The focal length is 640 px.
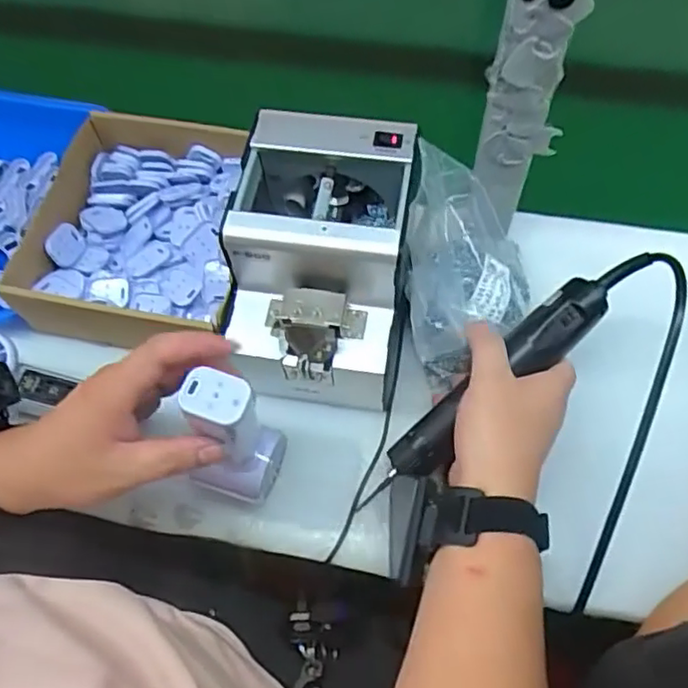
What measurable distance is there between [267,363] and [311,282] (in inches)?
2.67

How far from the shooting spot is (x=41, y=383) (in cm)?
49.9

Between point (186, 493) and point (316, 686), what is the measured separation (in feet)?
0.590

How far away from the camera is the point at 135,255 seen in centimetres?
58.4

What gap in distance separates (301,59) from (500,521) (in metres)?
0.590

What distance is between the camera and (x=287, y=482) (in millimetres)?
508

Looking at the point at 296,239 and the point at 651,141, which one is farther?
the point at 651,141

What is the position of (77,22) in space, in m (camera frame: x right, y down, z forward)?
(-0.349, -0.422, 0.838)

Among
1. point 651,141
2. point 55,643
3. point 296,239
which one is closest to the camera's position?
point 55,643

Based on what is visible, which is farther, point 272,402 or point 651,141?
point 651,141

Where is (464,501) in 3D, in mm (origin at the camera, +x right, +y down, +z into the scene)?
(71, 93, 383)

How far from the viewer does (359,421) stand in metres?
0.521

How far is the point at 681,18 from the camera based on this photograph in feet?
2.832

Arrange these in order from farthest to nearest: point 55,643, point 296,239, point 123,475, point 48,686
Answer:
point 296,239 → point 123,475 → point 55,643 → point 48,686

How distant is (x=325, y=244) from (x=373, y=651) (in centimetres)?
33.9

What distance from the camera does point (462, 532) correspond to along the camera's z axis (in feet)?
1.229

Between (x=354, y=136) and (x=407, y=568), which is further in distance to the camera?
(x=354, y=136)

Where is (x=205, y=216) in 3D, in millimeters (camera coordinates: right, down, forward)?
(-124, -115, 578)

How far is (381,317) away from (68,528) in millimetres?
353

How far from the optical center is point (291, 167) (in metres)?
0.483

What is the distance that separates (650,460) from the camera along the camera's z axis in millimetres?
491

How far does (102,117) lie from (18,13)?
39.8cm

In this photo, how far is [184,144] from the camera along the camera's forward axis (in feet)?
1.931
